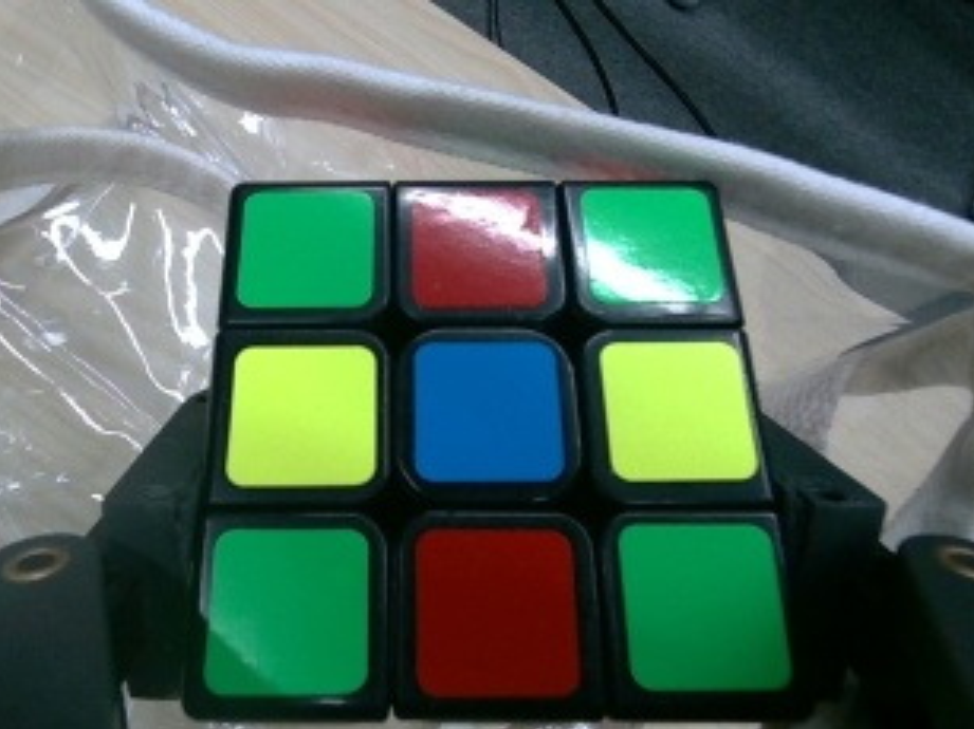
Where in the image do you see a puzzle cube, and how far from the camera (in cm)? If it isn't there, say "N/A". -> (490, 454), 6.7 centimeters
